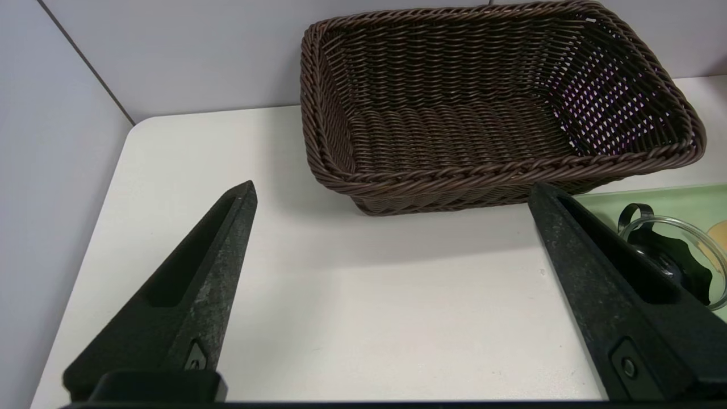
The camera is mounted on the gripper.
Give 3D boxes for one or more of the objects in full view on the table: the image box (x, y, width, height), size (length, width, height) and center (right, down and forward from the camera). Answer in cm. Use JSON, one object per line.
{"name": "brown wicker basket", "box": [301, 2, 405, 213], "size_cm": [29.5, 19.6, 10.4], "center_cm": [9.9, -7.4, 33.9]}

